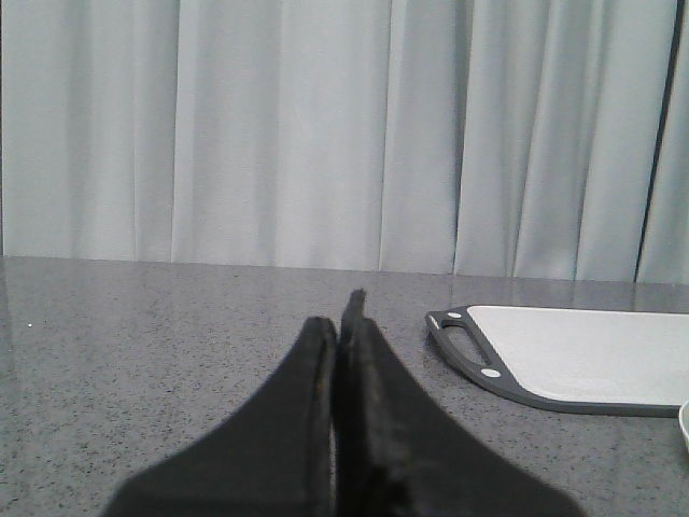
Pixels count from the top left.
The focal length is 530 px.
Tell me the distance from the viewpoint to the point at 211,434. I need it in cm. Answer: Approx. 7cm
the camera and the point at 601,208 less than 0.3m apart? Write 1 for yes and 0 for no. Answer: 0
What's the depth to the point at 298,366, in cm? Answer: Approx. 10cm
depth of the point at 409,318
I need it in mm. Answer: Approx. 594mm
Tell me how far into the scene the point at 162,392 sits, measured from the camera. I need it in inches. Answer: Approx. 16in
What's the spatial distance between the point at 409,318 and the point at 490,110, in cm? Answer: Approx. 34cm
